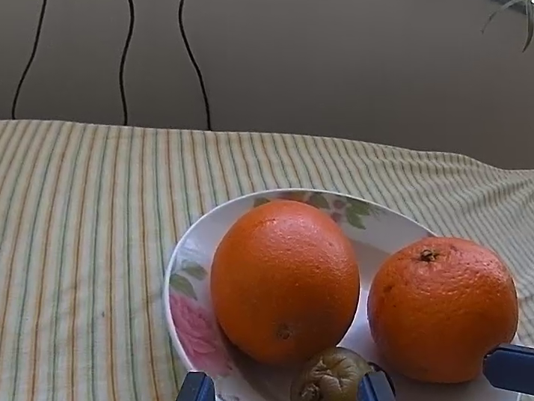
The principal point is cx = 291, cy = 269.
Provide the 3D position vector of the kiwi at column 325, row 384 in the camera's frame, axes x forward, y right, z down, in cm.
[16.2, 1.4, 4.2]
